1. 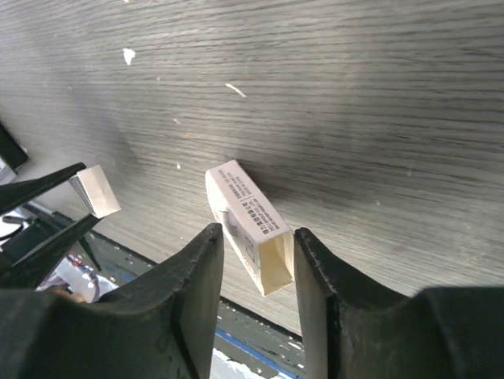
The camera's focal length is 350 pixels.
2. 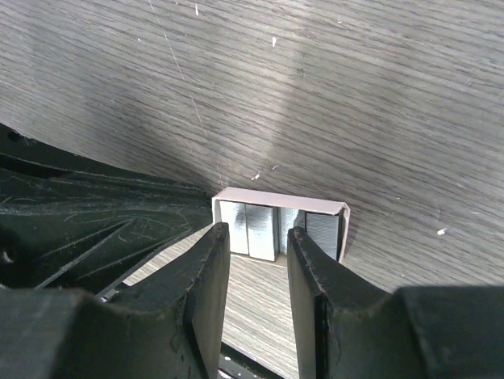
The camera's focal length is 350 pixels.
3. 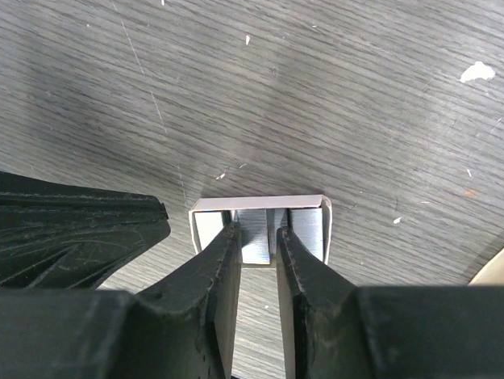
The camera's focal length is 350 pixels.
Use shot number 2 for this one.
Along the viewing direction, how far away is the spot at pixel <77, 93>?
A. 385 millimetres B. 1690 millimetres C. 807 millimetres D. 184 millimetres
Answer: D
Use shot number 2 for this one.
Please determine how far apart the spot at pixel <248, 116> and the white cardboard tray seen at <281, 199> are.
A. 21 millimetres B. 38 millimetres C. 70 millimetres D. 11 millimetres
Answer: B
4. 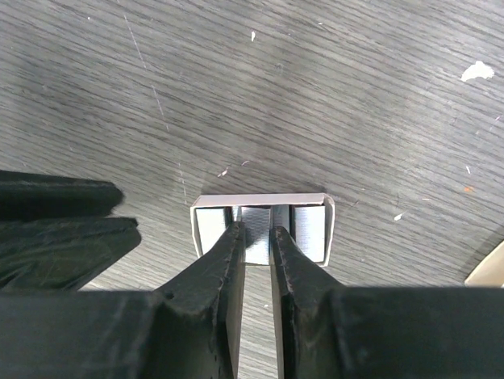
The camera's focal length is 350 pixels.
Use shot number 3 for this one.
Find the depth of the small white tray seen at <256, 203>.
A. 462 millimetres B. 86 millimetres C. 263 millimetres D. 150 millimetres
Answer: D
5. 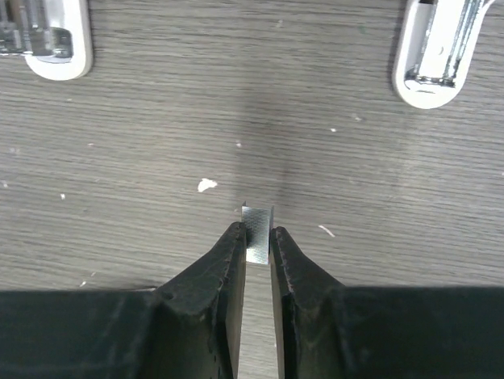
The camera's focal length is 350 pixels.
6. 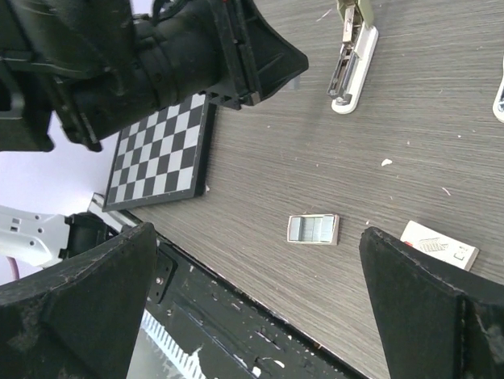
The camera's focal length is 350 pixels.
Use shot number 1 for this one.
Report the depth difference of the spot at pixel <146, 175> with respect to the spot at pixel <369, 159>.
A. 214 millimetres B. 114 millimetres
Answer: B
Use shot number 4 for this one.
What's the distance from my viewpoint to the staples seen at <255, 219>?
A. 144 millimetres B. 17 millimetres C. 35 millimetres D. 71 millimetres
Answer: A
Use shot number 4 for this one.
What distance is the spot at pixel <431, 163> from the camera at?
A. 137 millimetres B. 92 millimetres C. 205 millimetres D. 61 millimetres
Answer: A
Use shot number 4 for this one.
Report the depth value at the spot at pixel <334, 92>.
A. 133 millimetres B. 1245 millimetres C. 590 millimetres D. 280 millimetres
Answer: A
